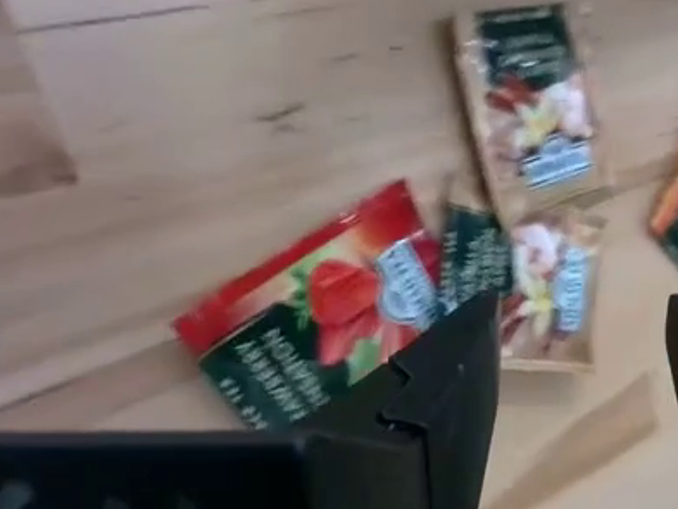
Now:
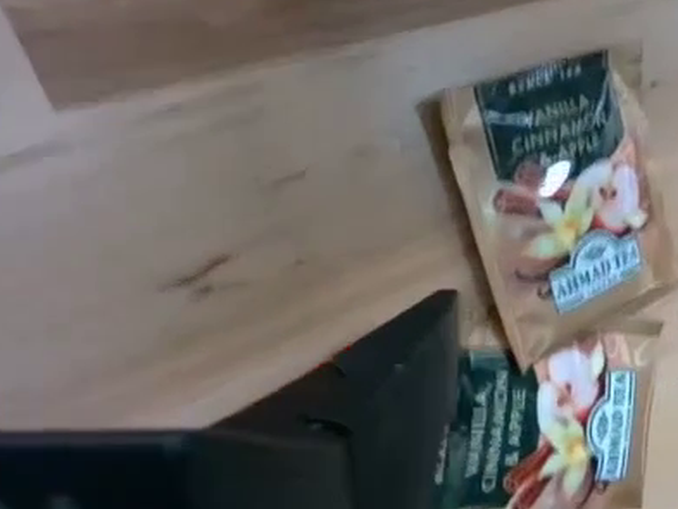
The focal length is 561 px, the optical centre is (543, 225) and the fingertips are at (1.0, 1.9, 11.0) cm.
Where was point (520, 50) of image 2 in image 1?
out of view
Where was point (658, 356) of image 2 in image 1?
[603, 247]
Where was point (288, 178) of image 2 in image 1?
[345, 57]
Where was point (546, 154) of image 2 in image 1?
[522, 70]
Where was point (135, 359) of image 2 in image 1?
[232, 170]
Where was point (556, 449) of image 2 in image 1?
[528, 297]
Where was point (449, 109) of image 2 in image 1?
[459, 25]
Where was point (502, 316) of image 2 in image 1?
[489, 187]
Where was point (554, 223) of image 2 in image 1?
[527, 121]
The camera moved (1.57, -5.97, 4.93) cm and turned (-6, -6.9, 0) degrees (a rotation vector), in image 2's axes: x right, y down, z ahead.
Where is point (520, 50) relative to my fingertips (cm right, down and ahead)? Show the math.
Same point in image 1: out of view, so can't triangulate
Estimated depth ≈ 14.8 cm
Right of the camera = (x - centre x) * depth / focal length = (520 - 543) * 14.8 / 561 = -0.6 cm
Down from the camera = (y - centre y) * depth / focal length = (50 - 225) * 14.8 / 561 = -4.6 cm
Offset = (right, down, depth) - fingertips = (-0.6, -4.6, 14.8) - (1.0, 1.9, 11.0) = (-1.6, -6.5, 3.8) cm
Between the fingers? no
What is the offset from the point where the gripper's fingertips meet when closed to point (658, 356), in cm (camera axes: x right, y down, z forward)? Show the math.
Same point in image 1: (603, 247)
Lens distortion: small
Without the rotation = (603, 247) rotated by (6, 6.9, 0) degrees = (673, 188)
Disparity in y = 188 - 356 = -168 px
Pixels from centre = 188 - 225 = -37 px
Depth = (focal length * move down - pixels from centre * move ahead) / disparity = (561 * (-5.97) - (-37) * 4.93) / (-168) = (-3349.17 - (-182.41)) / (-168) = -3166.76 / (-168) = 18.8 cm
Right of the camera = (x - centre x) * depth / focal length = (658 - 543) * 18.8 / 561 = 3.9 cm
Down from the camera = (y - centre y) * depth / focal length = (356 - 225) * 18.8 / 561 = 4.4 cm
Offset = (right, down, depth) - fingertips = (3.9, 4.4, 18.8) - (1.0, 1.9, 11.0) = (2.9, 2.5, 7.8) cm
Between the fingers? no
